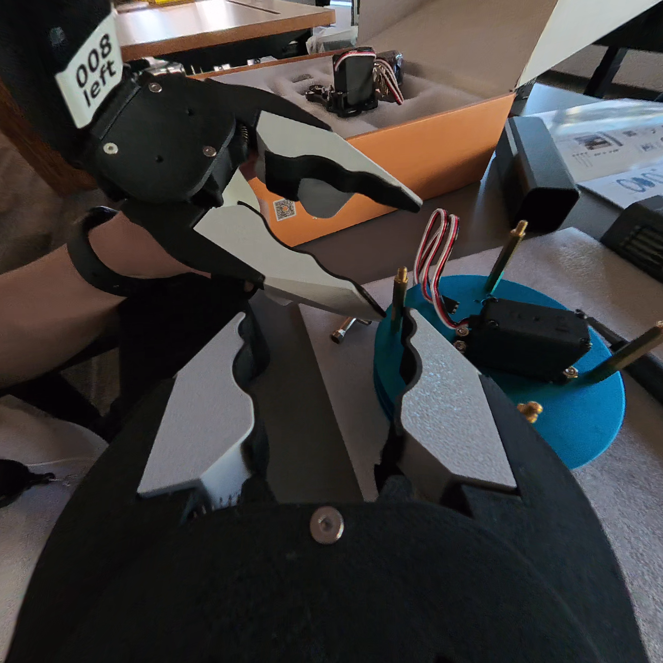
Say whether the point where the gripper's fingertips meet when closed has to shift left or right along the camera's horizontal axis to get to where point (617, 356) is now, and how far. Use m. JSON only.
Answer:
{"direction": "right", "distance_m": 0.128}

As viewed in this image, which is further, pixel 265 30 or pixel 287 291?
pixel 265 30

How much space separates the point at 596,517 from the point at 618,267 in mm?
281

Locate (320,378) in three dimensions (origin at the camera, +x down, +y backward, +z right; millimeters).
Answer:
(33, -196, -7)

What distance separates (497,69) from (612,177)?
182 mm

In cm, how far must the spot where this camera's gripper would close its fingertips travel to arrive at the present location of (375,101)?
28.9

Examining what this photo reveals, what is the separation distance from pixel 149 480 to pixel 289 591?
0.039 m

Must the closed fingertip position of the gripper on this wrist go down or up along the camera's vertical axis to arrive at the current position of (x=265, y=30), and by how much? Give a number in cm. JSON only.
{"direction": "up", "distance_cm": 101.6}

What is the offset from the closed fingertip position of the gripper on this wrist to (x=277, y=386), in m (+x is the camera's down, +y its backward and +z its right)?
(0.052, -0.042, -0.036)

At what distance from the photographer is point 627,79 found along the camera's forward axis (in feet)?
7.255

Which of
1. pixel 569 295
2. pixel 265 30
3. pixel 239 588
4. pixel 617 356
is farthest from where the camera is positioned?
pixel 265 30

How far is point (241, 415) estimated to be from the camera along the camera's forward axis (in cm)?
7.6

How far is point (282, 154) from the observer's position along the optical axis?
0.147 m

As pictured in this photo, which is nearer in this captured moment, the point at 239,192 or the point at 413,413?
the point at 413,413

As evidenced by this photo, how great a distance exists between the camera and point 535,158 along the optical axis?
279mm

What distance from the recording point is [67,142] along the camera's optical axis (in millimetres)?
126

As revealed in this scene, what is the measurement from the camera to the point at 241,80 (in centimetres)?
41.4

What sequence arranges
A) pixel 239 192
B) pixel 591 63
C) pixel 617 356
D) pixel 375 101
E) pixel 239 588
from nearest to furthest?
pixel 239 588, pixel 617 356, pixel 239 192, pixel 375 101, pixel 591 63

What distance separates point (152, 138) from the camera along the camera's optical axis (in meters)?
0.130

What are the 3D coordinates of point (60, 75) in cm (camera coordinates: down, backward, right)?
(-8.9, -9.6, -9.4)

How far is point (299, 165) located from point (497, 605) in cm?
17.9

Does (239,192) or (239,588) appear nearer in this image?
(239,588)

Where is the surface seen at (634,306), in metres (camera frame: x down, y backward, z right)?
(-0.019, -0.212, 0.231)

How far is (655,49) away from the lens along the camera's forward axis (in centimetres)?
87.3

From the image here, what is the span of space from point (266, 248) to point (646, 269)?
309 millimetres

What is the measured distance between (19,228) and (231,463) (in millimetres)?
2637

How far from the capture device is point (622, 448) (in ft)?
0.508
